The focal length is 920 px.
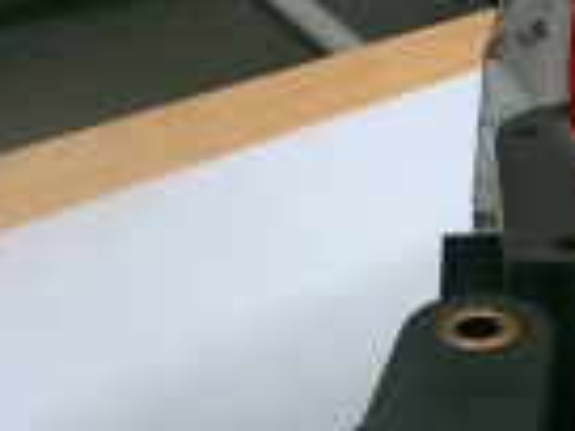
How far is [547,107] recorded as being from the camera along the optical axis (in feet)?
0.410

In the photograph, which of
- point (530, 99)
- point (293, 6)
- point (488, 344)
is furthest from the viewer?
point (293, 6)

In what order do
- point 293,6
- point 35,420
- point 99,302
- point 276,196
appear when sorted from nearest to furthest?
point 35,420
point 99,302
point 276,196
point 293,6

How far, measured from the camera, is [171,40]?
183.5 centimetres

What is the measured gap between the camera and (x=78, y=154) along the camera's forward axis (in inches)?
18.63

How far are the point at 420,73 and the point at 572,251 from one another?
1.468 feet

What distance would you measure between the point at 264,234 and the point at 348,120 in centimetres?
9.2

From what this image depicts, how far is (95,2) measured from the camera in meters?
1.941

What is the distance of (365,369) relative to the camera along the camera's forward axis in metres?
0.343

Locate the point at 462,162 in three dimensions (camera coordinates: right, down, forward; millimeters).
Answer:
(84, -25, 436)

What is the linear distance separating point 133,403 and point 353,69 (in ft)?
0.844

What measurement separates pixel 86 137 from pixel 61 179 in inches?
1.53

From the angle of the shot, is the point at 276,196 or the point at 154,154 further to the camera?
the point at 154,154

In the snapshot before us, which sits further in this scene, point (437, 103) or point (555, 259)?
point (437, 103)

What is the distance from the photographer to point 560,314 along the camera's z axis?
0.271 feet

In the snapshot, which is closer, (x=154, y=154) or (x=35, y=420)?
(x=35, y=420)

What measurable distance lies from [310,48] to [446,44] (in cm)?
129.3

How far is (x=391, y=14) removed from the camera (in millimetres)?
1906

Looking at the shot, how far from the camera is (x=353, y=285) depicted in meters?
0.376

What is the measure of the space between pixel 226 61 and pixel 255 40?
0.090 meters

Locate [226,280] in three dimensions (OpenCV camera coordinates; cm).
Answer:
(-2.2, 2.6, 38.0)

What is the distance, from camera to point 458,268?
98 millimetres

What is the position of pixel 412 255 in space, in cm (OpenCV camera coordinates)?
(5.3, 1.7, 38.8)
